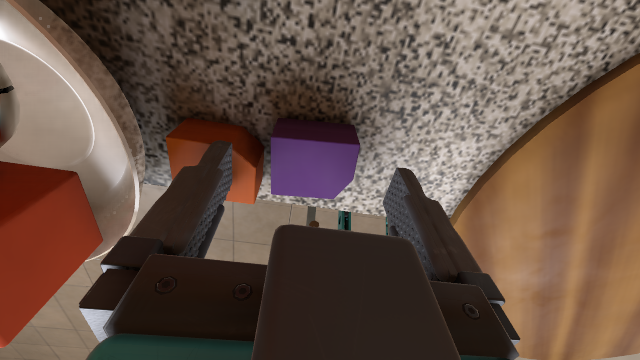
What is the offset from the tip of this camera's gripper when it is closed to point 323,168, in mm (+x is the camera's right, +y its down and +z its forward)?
(6, -4, -4)

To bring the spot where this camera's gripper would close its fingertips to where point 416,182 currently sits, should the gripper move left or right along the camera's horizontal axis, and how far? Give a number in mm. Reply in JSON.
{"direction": "right", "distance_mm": 57}

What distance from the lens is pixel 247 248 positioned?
1.536 m

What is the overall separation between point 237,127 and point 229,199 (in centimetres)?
4.6

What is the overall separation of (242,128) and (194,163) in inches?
1.45

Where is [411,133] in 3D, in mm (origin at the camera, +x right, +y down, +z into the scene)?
(61, -31, 175)

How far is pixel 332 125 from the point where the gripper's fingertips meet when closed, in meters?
0.034

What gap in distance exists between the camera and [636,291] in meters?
0.240

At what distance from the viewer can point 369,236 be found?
57 mm

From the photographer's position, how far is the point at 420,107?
165 millimetres

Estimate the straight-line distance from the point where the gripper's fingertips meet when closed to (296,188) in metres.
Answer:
0.014

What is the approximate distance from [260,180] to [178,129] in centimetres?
5.9

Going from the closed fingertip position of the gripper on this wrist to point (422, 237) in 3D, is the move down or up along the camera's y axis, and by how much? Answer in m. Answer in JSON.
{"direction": "down", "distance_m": 0.028}

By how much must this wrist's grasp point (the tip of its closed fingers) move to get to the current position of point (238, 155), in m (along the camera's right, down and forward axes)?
(-0.043, -0.011, -0.009)

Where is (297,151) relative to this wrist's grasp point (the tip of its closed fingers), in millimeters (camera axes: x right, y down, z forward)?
(-9, -13, -10)

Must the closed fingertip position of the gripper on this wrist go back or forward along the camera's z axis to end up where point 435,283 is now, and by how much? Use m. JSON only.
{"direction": "back", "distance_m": 0.081}

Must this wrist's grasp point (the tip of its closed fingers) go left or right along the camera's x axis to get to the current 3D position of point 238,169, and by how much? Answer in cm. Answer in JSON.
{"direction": "left", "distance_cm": 4.4}

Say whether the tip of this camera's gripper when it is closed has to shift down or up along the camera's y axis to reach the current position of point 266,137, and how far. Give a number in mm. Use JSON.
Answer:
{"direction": "up", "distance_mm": 25}

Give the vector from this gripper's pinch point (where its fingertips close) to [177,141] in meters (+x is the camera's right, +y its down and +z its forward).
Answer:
(-0.075, -0.018, -0.014)

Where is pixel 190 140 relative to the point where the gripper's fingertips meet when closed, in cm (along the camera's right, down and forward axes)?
(-6.7, -1.9, -1.3)
